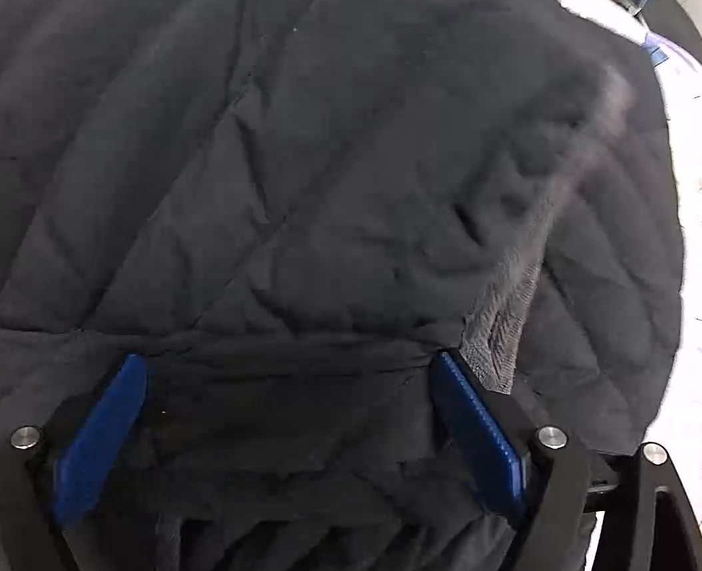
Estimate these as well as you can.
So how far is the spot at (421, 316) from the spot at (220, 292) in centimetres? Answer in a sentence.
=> The distance from the spot at (421, 316) to the spot at (220, 292) is 6.6 centimeters.
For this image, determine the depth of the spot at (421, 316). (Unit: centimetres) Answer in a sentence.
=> The camera sees the spot at (421, 316) at a depth of 13.6 centimeters.
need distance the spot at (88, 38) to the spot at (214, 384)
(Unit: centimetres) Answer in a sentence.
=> The vector from the spot at (88, 38) to the spot at (214, 384) has a length of 13.0 centimeters.
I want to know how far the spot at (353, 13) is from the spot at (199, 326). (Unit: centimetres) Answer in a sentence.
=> The Euclidean distance from the spot at (353, 13) to the spot at (199, 326) measures 12.4 centimeters.
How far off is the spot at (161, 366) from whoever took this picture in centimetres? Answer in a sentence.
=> The distance between the lens and the spot at (161, 366) is 12.6 centimeters.
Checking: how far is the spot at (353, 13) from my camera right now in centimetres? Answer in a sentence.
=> In this image, the depth of the spot at (353, 13) is roughly 12.6 centimeters.
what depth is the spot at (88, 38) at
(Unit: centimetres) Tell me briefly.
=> The spot at (88, 38) is at a depth of 10.2 centimeters.
